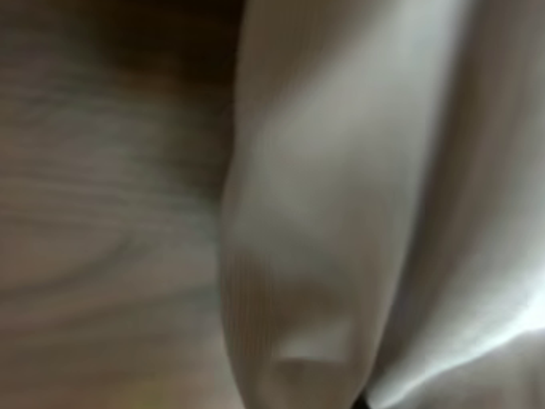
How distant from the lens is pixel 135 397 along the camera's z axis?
0.132 meters

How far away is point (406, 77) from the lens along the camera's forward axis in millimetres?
71

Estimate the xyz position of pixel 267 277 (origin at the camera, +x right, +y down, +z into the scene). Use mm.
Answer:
(-1, 12, 83)

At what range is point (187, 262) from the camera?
0.322 ft

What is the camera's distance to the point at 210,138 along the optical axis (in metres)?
0.079

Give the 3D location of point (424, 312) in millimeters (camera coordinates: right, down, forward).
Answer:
(29, 20, 94)

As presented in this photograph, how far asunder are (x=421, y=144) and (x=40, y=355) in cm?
9.3

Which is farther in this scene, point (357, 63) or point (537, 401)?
point (537, 401)

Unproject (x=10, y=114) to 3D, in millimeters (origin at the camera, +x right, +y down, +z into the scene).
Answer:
(-36, -12, 76)

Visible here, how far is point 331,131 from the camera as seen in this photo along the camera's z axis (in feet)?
0.242

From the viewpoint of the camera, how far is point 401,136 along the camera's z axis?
7.6 cm

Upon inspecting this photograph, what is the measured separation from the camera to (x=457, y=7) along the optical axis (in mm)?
66

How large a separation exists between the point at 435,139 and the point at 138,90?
0.043m

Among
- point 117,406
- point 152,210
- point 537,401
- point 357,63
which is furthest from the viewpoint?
point 117,406

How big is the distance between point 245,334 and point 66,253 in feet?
0.117

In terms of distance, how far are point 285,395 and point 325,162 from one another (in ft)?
0.126

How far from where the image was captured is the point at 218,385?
13.1 cm

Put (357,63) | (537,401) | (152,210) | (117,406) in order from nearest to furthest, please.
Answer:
1. (357,63)
2. (152,210)
3. (537,401)
4. (117,406)

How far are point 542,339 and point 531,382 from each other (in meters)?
0.011

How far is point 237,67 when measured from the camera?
2.81 inches

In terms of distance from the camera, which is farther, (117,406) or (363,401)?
(117,406)

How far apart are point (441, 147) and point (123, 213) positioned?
0.053 metres

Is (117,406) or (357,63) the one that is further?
(117,406)
